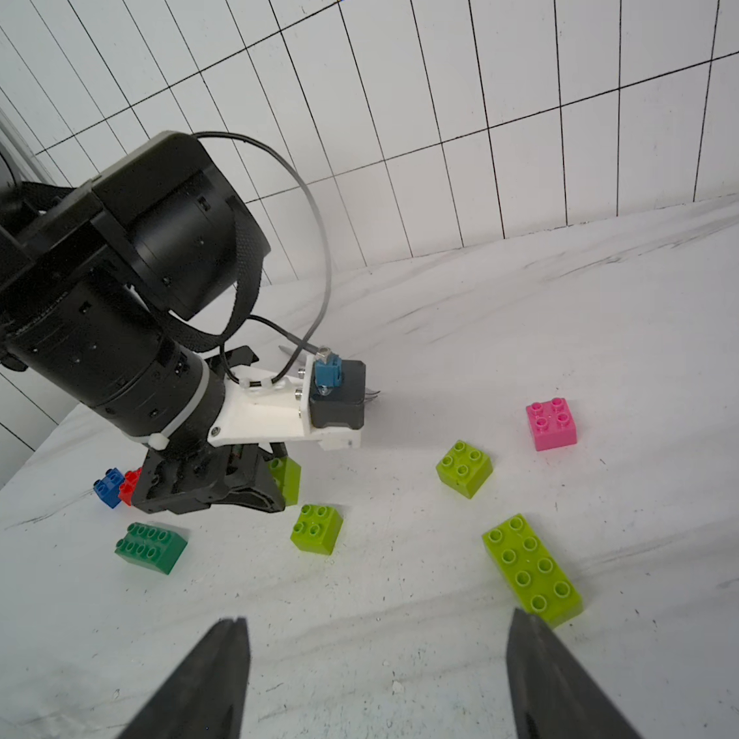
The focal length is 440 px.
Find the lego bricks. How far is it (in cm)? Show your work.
Pixel: (532, 569)
Edge pixels: (511, 589), (554, 558)
Span in the image = √((554 − 511)² + (589 − 558)²) = 53 px
Physical span ≈ 3.3 cm
Distance from the camera = focal length × physical span ÷ span in the image = 440 × 3.3 ÷ 53 = 27.4 cm
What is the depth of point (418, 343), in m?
0.512
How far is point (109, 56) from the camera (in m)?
0.583
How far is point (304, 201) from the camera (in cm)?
64.5
